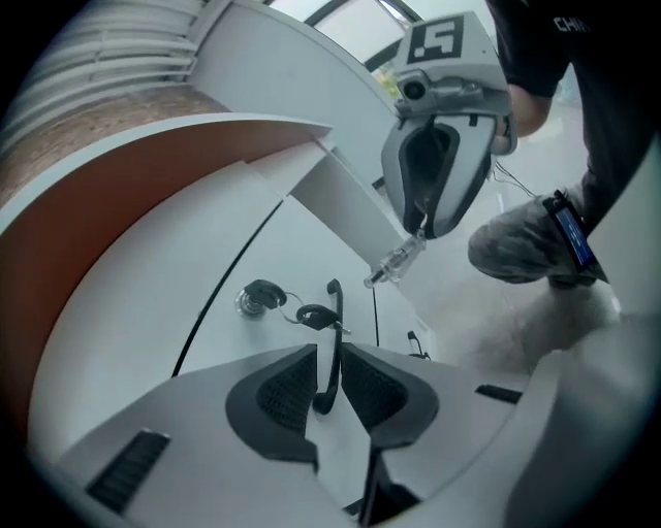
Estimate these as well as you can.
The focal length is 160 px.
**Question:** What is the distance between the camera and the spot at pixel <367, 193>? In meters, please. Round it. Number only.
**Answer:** 0.67

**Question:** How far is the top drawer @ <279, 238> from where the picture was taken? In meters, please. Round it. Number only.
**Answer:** 0.16

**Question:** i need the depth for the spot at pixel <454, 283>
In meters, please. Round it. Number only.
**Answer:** 0.53

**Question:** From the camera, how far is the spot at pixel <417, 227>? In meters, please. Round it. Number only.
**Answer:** 0.11

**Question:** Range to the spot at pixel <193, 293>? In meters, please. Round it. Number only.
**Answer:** 0.08

